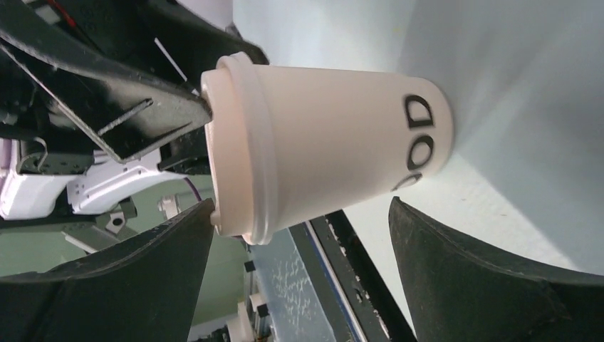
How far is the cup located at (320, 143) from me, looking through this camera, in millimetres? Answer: Approx. 124 millimetres.
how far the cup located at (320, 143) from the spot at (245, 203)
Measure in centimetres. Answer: Approx. 3.8 centimetres.
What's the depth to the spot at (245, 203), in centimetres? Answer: Approx. 11.7 centimetres.
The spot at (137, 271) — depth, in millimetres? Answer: Approx. 79 millimetres.
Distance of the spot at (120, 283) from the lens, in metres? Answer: Approx. 0.072 metres.
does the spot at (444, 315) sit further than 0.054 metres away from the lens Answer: Yes.
